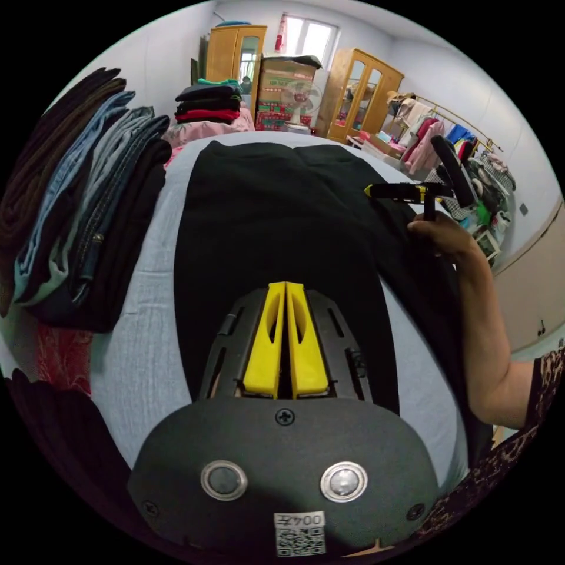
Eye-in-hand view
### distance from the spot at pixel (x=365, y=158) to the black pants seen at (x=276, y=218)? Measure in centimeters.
55.9

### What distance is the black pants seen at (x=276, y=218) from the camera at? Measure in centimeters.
23.2

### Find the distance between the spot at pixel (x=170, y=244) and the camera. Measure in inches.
8.1

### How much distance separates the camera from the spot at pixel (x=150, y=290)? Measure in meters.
0.173

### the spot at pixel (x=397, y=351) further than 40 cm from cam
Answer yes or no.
No

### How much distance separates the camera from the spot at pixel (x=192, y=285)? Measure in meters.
0.179

